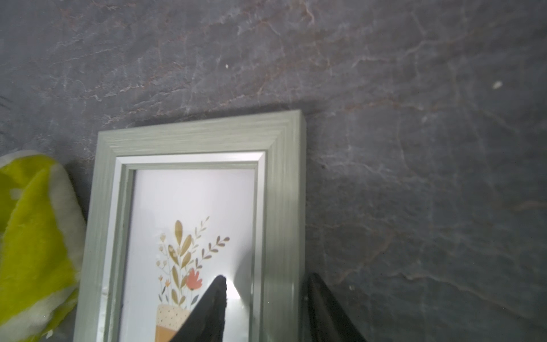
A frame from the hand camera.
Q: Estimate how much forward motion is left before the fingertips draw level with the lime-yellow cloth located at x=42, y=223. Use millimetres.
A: Roughly 39 millimetres
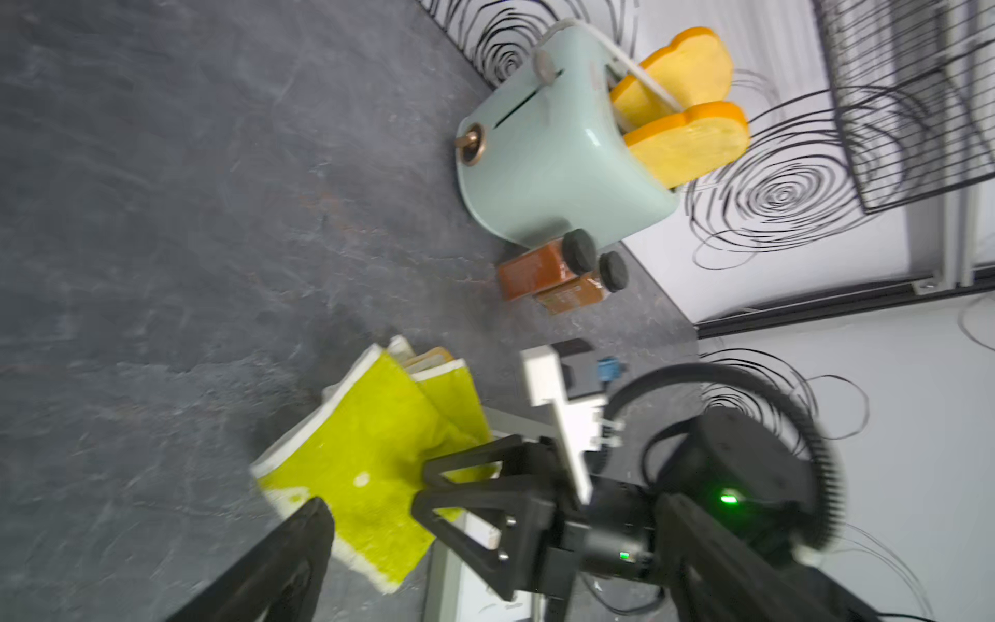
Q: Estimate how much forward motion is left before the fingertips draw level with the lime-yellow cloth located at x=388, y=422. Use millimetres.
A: Roughly 109 millimetres
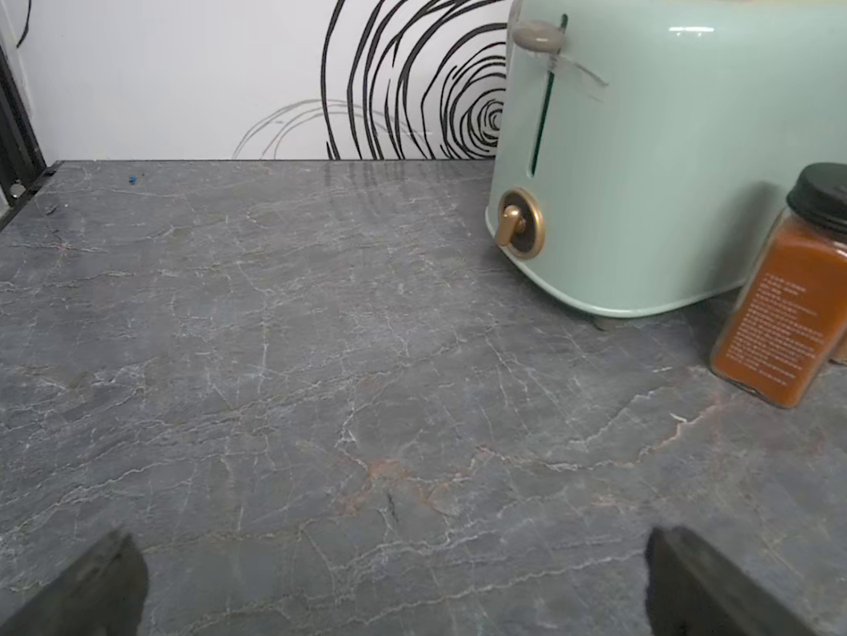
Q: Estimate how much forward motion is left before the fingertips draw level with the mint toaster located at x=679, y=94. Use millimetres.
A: Roughly 168 millimetres
